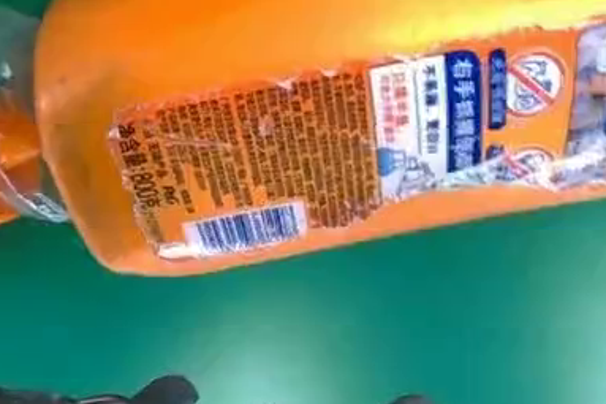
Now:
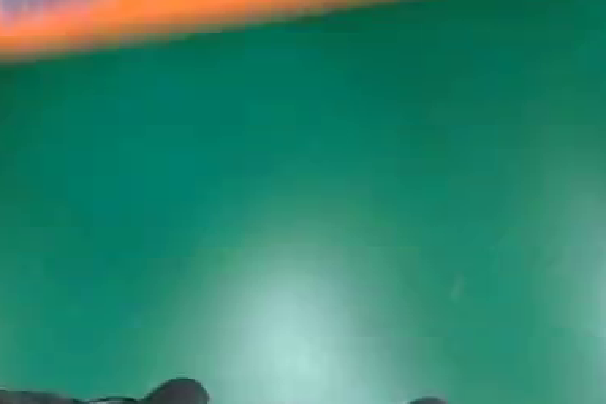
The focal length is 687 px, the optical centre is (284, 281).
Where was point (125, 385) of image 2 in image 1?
out of view
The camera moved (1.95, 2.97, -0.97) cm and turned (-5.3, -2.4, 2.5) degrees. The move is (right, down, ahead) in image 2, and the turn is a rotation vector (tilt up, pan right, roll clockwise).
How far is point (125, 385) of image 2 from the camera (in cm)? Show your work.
Same point in image 1: out of view, so can't triangulate
Depth by eye ≈ 52.0 cm
